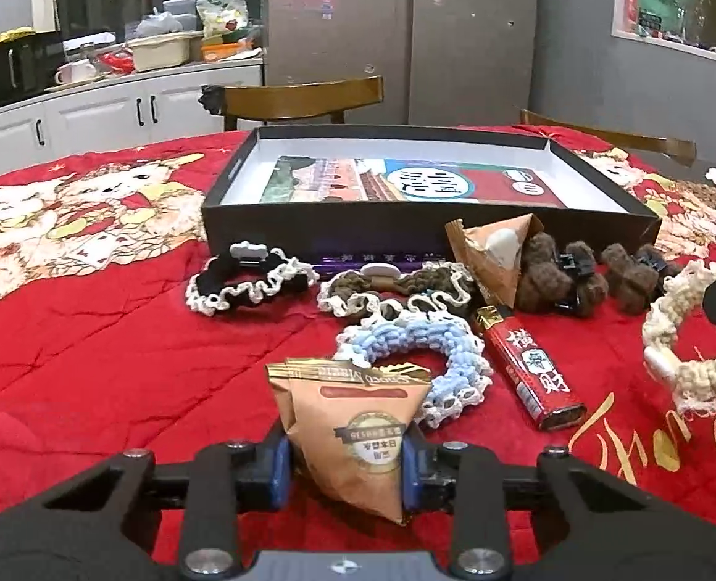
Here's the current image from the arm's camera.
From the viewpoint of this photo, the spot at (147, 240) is 32 centimeters away.
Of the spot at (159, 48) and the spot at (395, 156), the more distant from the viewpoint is the spot at (159, 48).
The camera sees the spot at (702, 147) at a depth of 89 centimeters.
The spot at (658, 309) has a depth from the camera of 18 centimeters.
